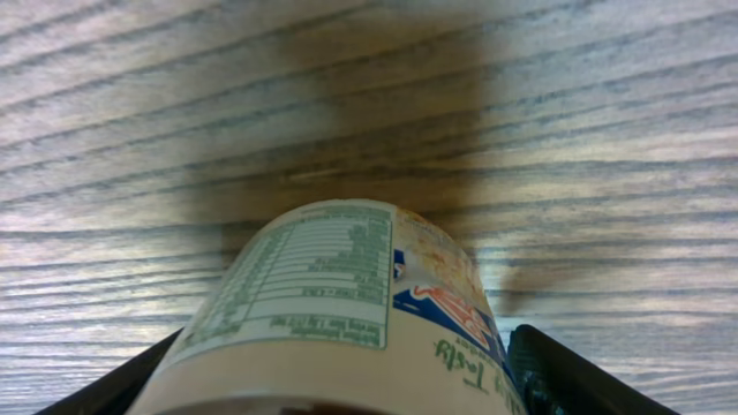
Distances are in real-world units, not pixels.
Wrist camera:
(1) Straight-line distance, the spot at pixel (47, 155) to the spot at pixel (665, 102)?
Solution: 147 mm
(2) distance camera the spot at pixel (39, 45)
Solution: 84 mm
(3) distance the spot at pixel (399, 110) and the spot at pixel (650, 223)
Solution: 67 mm
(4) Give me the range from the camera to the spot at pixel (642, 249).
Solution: 93 mm
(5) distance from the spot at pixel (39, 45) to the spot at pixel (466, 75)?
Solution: 96 mm
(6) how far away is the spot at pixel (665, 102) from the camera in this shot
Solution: 79 mm
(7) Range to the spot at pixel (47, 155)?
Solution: 95 mm
